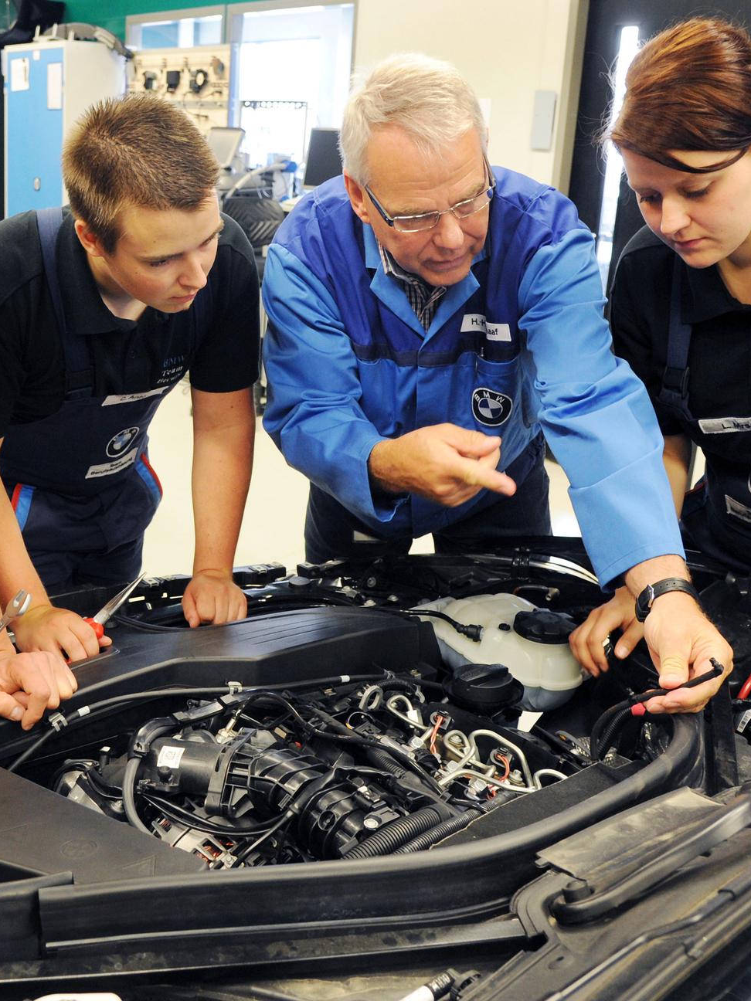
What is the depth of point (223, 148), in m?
5.973
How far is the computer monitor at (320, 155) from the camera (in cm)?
562.9
